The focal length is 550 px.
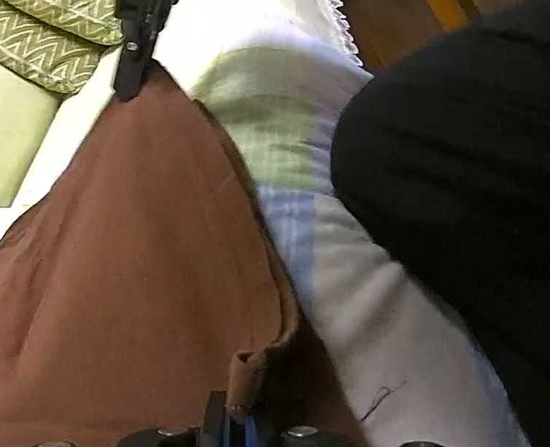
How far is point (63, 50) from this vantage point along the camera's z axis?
0.968m

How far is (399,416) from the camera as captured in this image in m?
0.170

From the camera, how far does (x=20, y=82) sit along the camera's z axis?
0.941 m

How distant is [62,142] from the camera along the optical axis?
778 millimetres
